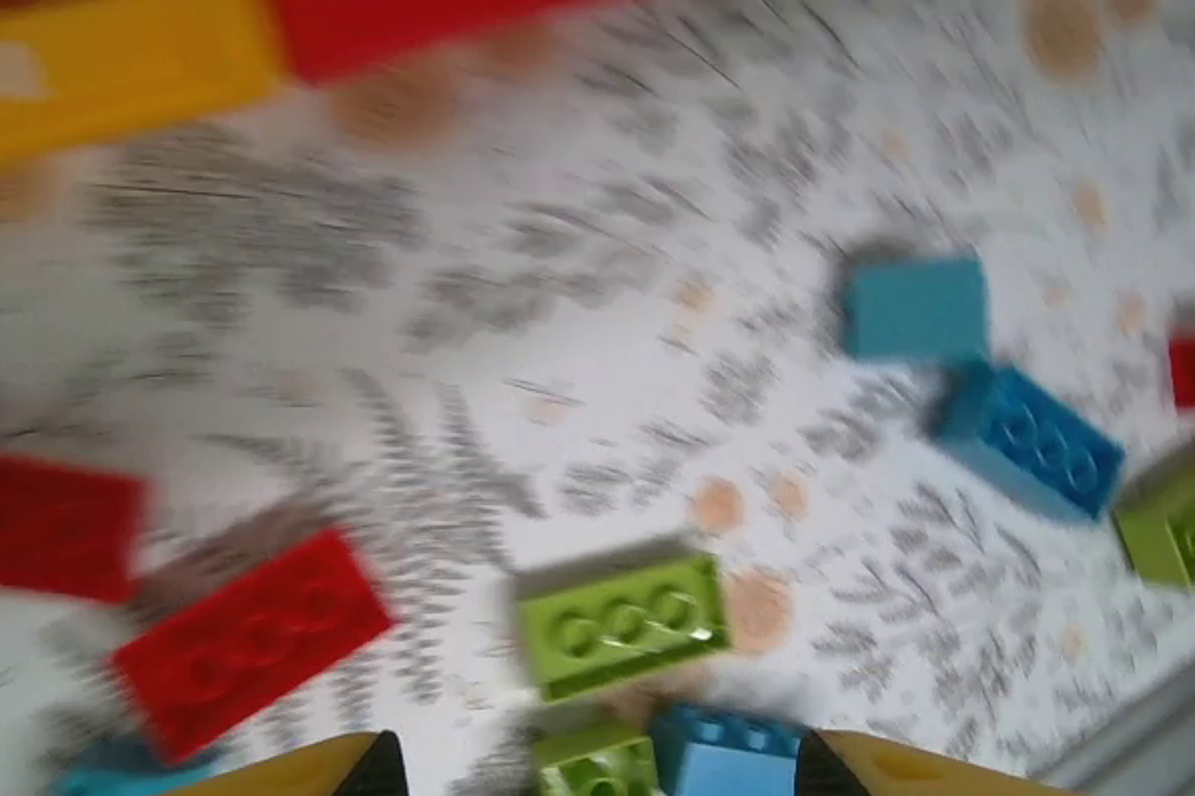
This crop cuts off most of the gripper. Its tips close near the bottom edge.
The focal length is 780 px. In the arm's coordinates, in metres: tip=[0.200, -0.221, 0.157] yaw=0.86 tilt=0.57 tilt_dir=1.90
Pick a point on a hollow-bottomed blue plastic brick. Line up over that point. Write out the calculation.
Hollow-bottomed blue plastic brick: pixel (1023, 440)
Spot straight below the gripper: (445, 614)
Gap right in the picture: about 0.197 m
Gap up in the picture: about 0.052 m
Picture right, in the arm's axes = (cos(yaw), sin(yaw)) = (cos(0.86), sin(0.86)) = (0.652, 0.758)
Picture up, in the arm's axes = (-sin(yaw), cos(yaw)) = (-0.758, 0.652)
Move = gap right * picture right + gap up * picture up = 0.197 * (0.652, 0.758) + 0.052 * (-0.758, 0.652) = (0.089, 0.183) m
Target = tip + move = (0.200, -0.221) + (0.089, 0.183) = (0.289, -0.038) m
Distance to move = sqrt(0.089^2 + 0.183^2) = 0.203 m
Already lined up (within 0.02 m)? 0.203 >= 0.02, so no
